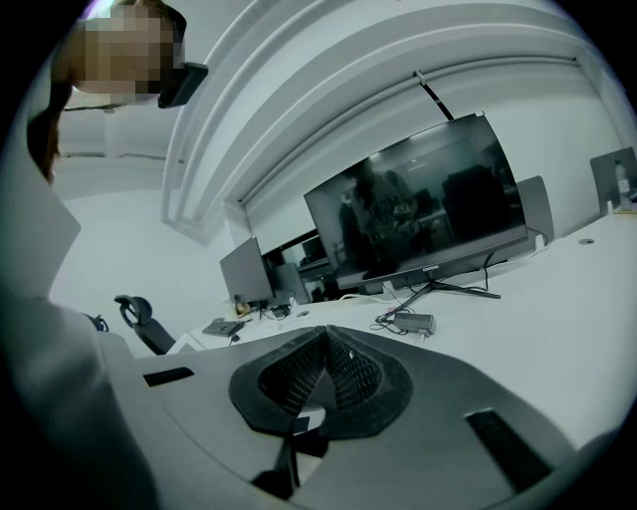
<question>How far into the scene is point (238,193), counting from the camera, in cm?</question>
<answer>121.2 cm</answer>
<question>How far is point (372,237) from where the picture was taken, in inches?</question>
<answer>16.7 in</answer>
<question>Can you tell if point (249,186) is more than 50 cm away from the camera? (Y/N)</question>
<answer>Y</answer>
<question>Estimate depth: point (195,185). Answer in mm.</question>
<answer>1146 mm</answer>
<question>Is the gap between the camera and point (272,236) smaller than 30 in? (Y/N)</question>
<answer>N</answer>
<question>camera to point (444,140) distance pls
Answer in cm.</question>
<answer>26.6 cm</answer>
